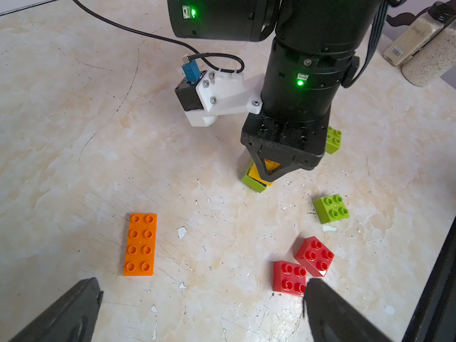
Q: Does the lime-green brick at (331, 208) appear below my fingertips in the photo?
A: no
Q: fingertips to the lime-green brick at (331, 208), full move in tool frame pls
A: right 18.0 cm, down 9.6 cm, forward 18.1 cm
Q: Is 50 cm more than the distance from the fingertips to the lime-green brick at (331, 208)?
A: yes
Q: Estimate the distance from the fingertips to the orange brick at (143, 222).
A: about 17.8 cm
